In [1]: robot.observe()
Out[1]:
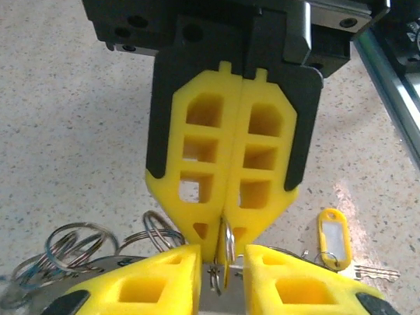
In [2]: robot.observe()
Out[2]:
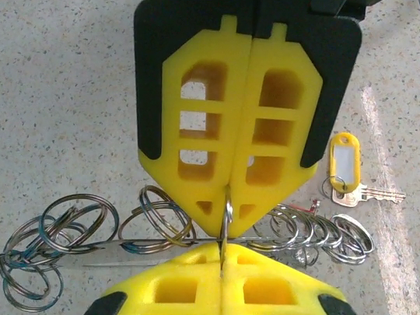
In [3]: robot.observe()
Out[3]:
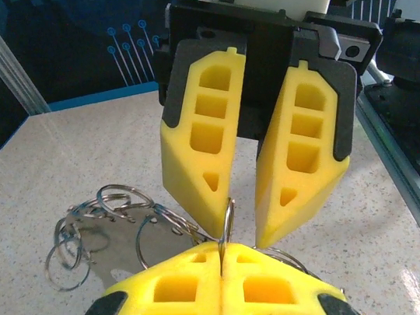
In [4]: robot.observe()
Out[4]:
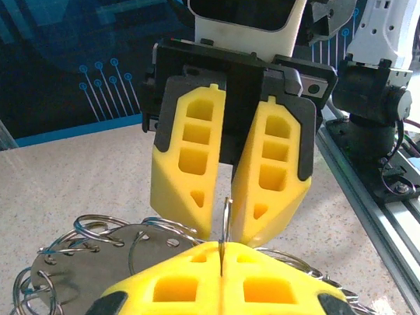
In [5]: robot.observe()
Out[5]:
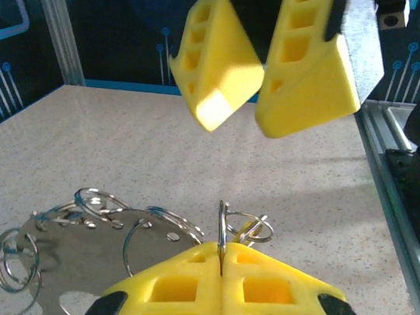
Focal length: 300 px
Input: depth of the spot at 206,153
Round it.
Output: About 52 centimeters.
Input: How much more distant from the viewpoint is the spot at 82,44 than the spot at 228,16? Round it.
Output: About 64 centimeters.
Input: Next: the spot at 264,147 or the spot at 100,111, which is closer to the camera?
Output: The spot at 264,147.
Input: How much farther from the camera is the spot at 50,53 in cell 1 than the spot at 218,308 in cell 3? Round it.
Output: 31 centimeters.
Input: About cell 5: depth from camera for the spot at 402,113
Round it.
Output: About 62 centimeters.
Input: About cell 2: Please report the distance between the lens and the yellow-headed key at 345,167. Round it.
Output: About 23 centimeters.
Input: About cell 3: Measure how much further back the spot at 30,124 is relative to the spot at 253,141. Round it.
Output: About 24 centimeters.
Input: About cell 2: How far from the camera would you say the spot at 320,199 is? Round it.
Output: About 23 centimeters.
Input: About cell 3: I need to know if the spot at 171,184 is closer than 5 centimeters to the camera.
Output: No.
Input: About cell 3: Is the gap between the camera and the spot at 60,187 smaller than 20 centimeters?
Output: No.
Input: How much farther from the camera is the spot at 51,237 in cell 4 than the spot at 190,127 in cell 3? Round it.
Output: 36 centimeters.
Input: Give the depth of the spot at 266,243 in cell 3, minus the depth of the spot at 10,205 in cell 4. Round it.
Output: -45 centimeters.
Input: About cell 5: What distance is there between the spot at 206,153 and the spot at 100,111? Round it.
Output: About 28 centimeters.
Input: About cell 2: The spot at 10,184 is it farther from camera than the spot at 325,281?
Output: Yes.
